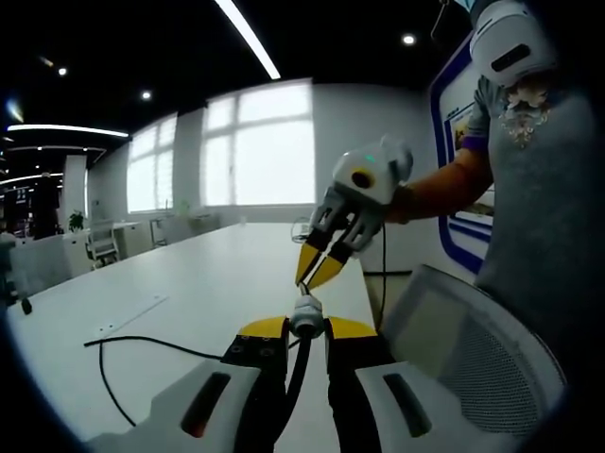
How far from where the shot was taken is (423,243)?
2247 mm

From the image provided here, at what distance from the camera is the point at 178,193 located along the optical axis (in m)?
2.792

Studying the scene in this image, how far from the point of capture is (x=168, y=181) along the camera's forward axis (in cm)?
282.7

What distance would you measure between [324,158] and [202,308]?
221.1cm

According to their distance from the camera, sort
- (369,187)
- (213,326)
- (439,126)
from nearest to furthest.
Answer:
1. (369,187)
2. (213,326)
3. (439,126)

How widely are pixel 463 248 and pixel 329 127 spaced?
205.2 centimetres

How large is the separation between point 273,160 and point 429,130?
6.832 feet

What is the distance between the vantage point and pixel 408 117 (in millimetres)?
1999

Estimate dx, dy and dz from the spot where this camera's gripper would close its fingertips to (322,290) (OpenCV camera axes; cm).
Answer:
(4.9, 12.7, 46.3)

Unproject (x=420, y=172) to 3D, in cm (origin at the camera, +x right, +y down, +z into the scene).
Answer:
(139.9, -68.3, 209.0)

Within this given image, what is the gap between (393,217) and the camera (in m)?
0.299

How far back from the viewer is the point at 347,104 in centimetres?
214.5

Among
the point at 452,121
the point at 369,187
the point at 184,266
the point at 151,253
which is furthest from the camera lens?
the point at 452,121

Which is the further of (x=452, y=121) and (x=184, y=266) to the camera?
(x=452, y=121)

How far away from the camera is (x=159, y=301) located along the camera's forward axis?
0.447m

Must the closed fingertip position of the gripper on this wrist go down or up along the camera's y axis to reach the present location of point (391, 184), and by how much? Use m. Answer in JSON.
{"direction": "up", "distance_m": 0.107}

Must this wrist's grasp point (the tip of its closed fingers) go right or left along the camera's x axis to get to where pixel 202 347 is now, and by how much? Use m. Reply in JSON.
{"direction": "left", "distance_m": 0.204}

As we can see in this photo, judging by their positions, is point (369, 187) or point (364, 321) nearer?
point (369, 187)

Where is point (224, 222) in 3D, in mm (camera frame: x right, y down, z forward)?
(-1155, -85, 2709)

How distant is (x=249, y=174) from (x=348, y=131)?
1408 millimetres

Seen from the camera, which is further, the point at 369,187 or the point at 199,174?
the point at 199,174

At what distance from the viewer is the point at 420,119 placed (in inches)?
77.45

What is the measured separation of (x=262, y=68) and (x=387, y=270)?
3.256m

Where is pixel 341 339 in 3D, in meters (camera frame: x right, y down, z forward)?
(0.017, 0.052, 0.083)

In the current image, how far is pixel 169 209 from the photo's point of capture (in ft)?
9.450

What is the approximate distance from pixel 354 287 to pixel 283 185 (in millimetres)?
2093

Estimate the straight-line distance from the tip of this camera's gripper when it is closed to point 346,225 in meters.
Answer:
0.171
